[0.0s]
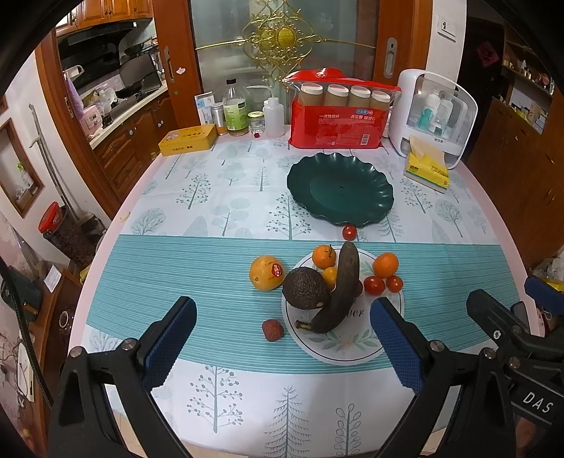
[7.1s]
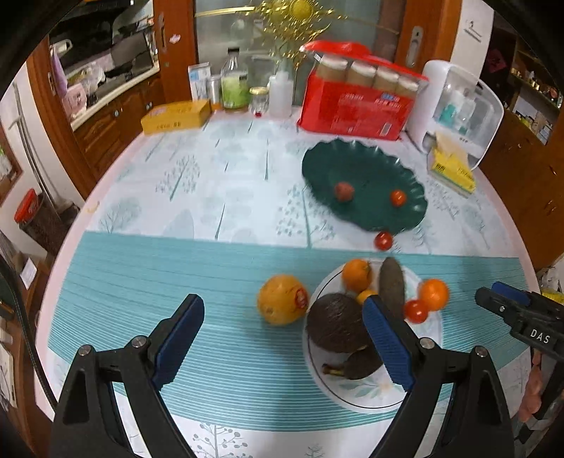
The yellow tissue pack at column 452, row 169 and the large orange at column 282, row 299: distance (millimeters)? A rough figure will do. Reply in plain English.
Just about 495 millimetres.
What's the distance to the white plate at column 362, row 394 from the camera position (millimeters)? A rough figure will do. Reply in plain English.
184 millimetres from the camera.
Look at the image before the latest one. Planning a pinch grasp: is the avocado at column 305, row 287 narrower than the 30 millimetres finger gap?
no
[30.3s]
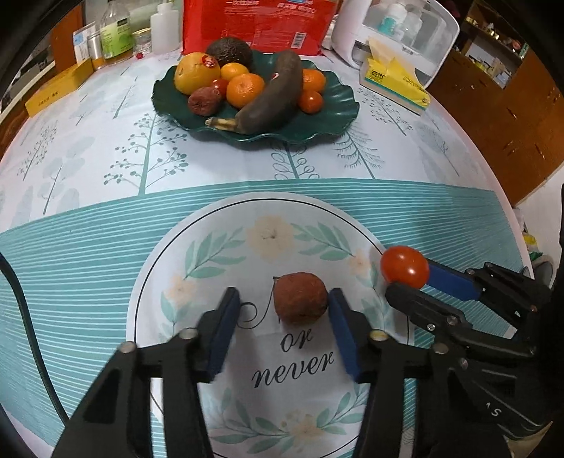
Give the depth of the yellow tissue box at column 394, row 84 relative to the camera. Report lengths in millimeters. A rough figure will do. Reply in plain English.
About 275 millimetres.
